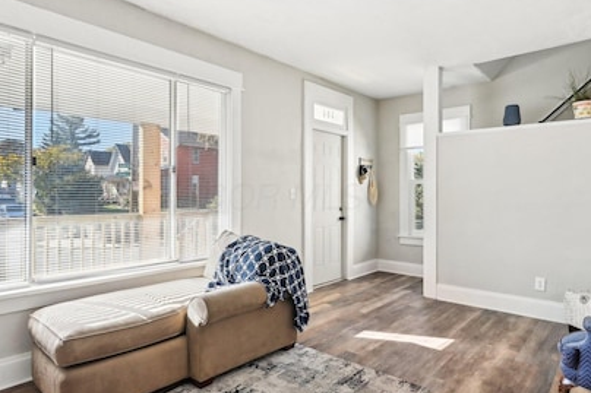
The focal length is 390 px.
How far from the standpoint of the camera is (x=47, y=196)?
2462 millimetres

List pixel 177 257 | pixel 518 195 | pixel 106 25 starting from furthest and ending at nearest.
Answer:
pixel 518 195
pixel 177 257
pixel 106 25

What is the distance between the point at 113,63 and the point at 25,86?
0.64 m

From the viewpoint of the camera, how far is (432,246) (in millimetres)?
4501

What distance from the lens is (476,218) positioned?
4.26 meters

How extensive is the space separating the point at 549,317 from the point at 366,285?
193 centimetres

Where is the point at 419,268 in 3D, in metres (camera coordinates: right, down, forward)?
(1.73, 1.01, 5.64)

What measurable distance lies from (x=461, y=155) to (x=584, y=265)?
1.48 metres

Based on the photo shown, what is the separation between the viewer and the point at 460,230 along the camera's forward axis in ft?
14.3

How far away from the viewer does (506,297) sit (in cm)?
407

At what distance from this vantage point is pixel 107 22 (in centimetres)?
274

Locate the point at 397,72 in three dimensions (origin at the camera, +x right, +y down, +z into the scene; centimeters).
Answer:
(118, -147, 468)

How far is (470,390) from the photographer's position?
2.44m

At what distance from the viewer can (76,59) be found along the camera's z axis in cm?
263

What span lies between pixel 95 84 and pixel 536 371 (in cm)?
367

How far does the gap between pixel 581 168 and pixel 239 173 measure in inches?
123

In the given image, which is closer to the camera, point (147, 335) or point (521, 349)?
point (147, 335)

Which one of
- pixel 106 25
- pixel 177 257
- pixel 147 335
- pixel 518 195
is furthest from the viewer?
pixel 518 195

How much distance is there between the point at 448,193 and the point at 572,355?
2621 millimetres

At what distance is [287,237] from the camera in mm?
4325

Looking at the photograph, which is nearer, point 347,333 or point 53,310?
point 53,310

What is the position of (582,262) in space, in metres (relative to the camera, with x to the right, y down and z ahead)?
(2.58, 0.59, 3.71)

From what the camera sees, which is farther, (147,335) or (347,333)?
(347,333)
